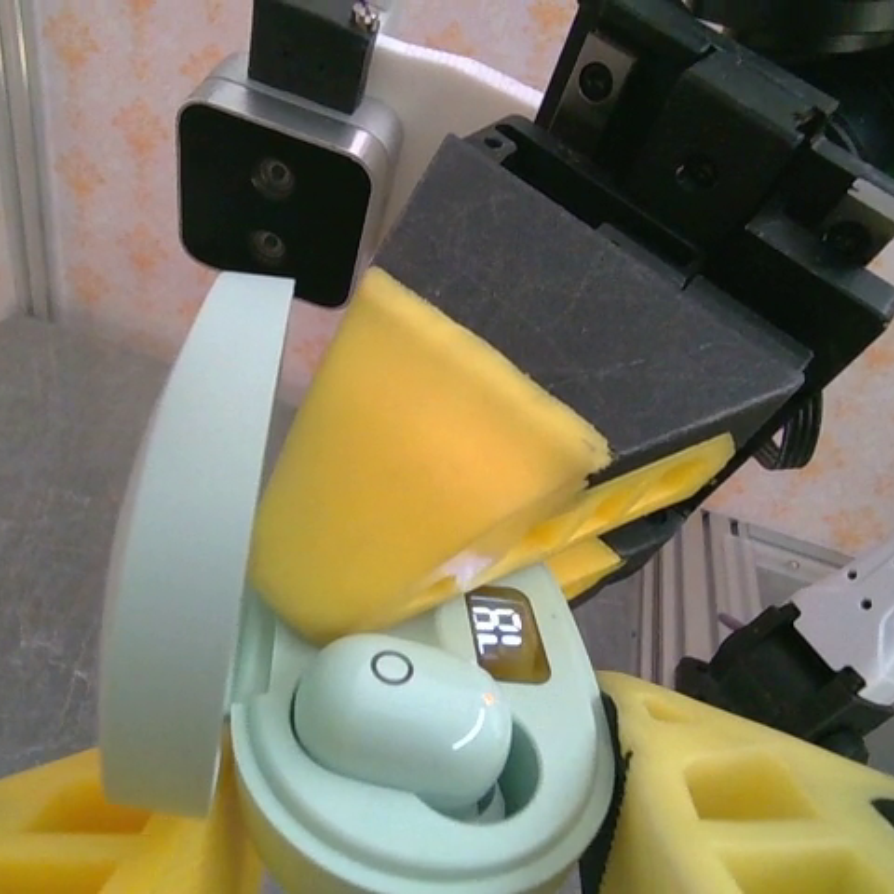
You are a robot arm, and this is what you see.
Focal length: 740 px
### Physically speaking, which is wider, the display at pixel 511,652 or the earbud at pixel 393,712? Return JSON.
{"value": "earbud"}

### Does sliding the charging case at pixel 200,660 across to the display at pixel 511,652 bring it closer to the camera or take it farther from the camera? Return JSON.
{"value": "farther"}

### To get the charging case at pixel 200,660 over to the earbud at pixel 393,712, would it have to go right or left in the image? Return JSON.
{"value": "right"}

### To bring the charging case at pixel 200,660 to the display at pixel 511,652, should the robot move it toward the left or the right side of the image? Return JSON.
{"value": "right"}

